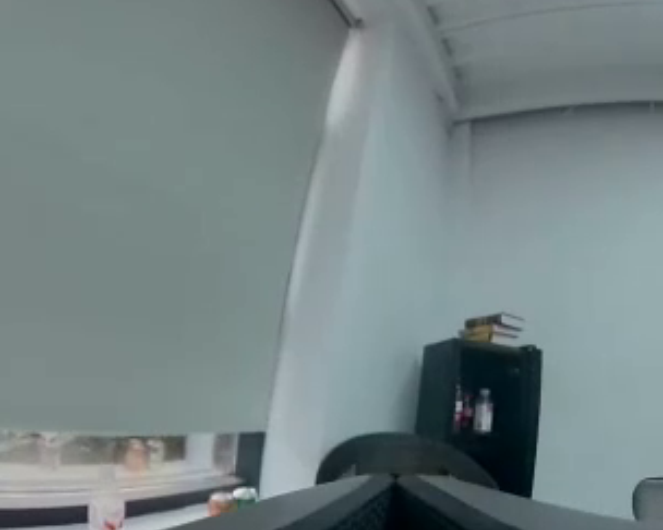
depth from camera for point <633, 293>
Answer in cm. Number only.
133.7
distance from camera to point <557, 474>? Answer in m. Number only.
1.247
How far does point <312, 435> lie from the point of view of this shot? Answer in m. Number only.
0.964
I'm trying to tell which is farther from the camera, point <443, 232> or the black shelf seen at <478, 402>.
point <443, 232>
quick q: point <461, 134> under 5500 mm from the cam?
Yes.
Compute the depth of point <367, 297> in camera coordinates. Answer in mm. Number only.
1232
